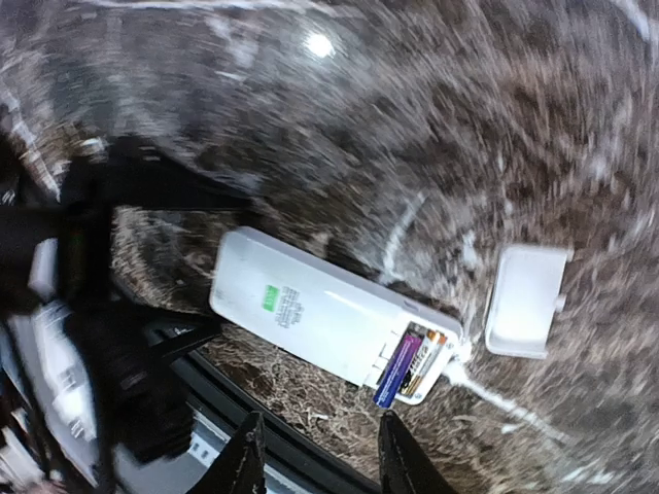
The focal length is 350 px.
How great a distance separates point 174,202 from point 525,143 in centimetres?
16.2

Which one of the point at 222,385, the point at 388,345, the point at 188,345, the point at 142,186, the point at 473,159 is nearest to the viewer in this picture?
the point at 142,186

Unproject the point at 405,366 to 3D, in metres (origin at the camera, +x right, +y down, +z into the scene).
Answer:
(0.044, 0.061, 0.170)

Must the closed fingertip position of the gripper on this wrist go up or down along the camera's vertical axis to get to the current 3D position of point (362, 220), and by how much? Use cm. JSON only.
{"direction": "up", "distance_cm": 6.6}

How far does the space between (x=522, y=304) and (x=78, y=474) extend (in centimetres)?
77.7

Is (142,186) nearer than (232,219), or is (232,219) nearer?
(142,186)

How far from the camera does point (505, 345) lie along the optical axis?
0.525 ft

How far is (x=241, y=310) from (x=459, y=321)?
0.120m

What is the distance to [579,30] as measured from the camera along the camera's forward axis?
0.377ft

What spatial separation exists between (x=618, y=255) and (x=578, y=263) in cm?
2.4

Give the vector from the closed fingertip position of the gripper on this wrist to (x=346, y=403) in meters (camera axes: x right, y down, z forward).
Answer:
(0.016, 0.047, 0.115)

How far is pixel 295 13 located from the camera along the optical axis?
0.526 feet

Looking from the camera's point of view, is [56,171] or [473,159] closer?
[473,159]

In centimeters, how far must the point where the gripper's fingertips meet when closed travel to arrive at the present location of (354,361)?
8.7

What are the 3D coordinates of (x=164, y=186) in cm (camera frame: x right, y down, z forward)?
(-6.6, -2.6, 13.8)

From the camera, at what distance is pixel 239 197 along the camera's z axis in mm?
182

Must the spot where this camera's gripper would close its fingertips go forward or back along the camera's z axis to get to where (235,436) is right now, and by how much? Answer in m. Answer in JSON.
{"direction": "back", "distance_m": 0.017}

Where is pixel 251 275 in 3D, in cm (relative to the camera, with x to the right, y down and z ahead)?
(-3.7, 1.5, 18.7)

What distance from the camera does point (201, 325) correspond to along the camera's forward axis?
0.705ft

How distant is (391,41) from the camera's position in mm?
149

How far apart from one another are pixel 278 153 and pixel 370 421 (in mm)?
172

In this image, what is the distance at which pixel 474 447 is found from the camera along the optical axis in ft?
0.610

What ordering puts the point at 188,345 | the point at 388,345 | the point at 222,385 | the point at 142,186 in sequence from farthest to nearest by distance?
the point at 222,385 → the point at 188,345 → the point at 388,345 → the point at 142,186

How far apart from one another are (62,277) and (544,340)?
0.774 feet

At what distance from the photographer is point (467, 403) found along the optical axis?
0.594 feet

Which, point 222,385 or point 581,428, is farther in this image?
point 222,385

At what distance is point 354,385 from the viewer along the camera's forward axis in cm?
20.3
